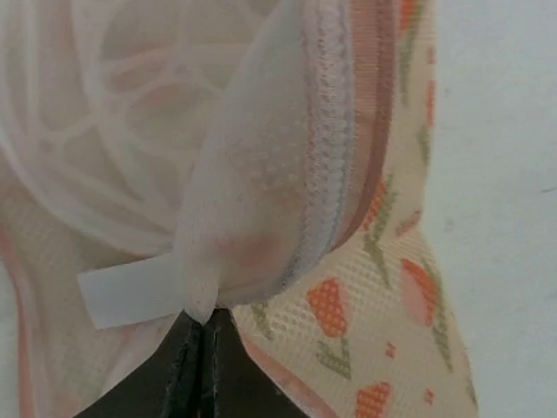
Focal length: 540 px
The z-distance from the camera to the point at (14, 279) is 212 mm.
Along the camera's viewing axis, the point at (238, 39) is 230 mm out.
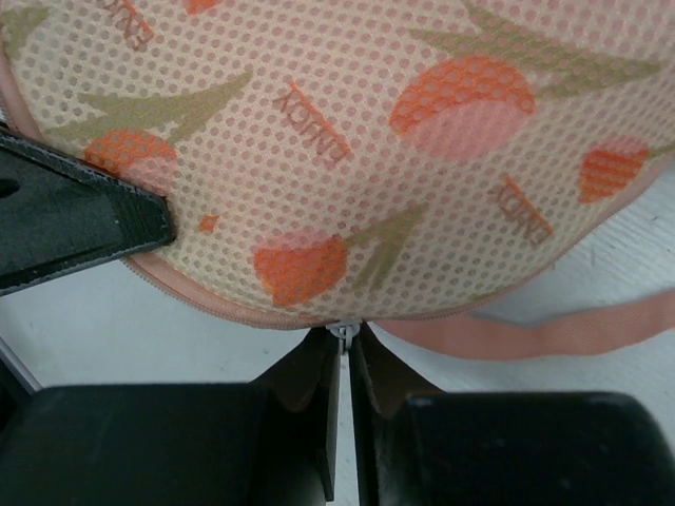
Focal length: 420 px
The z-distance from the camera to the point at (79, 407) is 34 mm.
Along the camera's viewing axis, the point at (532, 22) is 88 mm out.
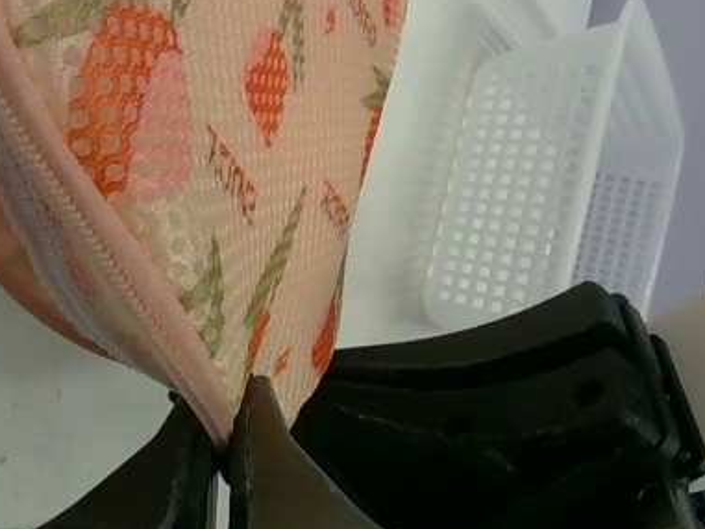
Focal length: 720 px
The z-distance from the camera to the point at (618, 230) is 745 mm.
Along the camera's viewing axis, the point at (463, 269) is 491 mm out.
